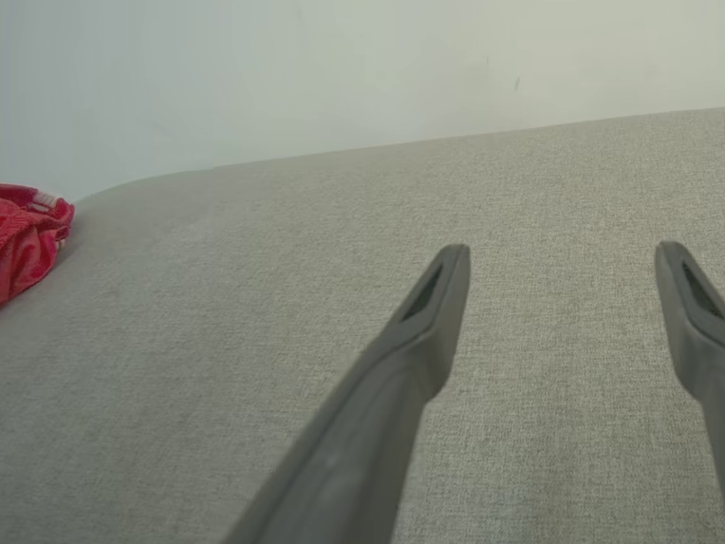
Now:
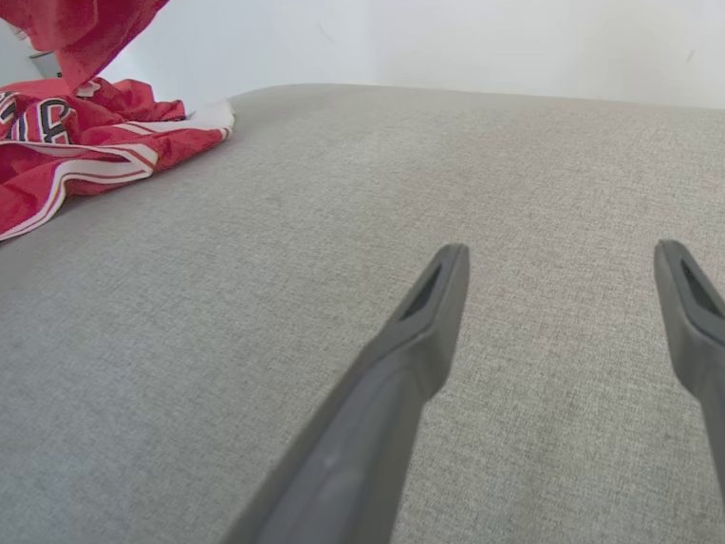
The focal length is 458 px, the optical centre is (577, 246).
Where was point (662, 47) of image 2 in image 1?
[489, 84]
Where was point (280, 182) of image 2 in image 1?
[116, 276]
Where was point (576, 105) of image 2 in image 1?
[407, 149]
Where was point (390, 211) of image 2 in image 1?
[226, 276]
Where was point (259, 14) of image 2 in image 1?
[83, 121]
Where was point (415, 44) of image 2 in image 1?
[254, 121]
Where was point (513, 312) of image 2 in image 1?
[341, 332]
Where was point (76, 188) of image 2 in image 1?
out of view
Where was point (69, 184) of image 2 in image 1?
out of view
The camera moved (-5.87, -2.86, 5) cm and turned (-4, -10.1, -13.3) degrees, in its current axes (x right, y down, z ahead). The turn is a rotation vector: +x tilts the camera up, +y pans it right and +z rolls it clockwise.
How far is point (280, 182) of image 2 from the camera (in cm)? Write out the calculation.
Same point in image 1: (116, 276)
Lens distortion: too large to triangulate
Estimated depth ≈ 32.9 cm
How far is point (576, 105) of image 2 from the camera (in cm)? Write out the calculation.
Same point in image 1: (407, 149)
Lens distortion: small
With the camera's turn undone = (407, 149) rotated by (4, 10.1, 13.3) degrees = (520, 93)
Disparity in x = 520 - 576 = -56 px
Pixels from centre = 520 - 577 = -57 px
Depth = (focal length * move right - pixels from centre * move ahead) / disparity = (458 * (-5.87) - (-57) * 5) / (-56) = (-2688.46 - (-285)) / (-56) = -2403.46 / (-56) = 42.9 cm
